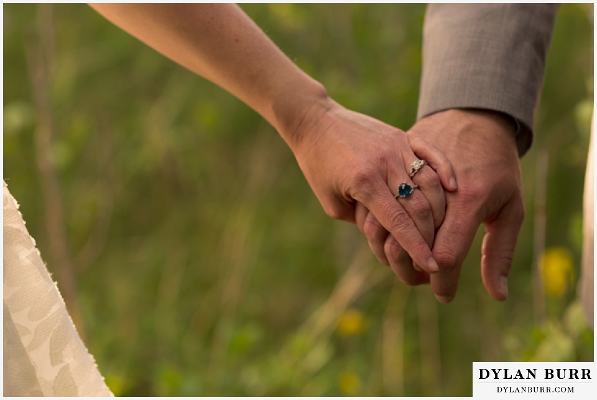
Would you mind estimating how wide the suit jacket cuff is in centimeters? Digits only.
Answer:
12.5
Let me know the depth of the suit jacket cuff. Use centimeters. Digits only.
Answer:
105.0
